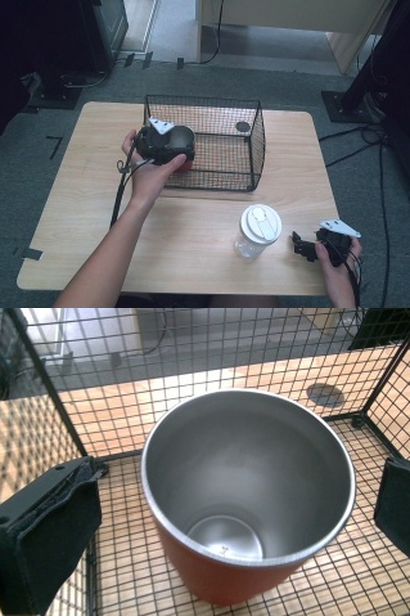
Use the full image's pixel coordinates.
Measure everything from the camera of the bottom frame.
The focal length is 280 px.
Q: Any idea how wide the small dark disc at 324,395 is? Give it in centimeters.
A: Just about 4.8 centimeters.
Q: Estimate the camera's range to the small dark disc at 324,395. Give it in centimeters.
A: Somewhere near 36.7 centimeters.
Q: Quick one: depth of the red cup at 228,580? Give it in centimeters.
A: Estimated at 10.4 centimeters.
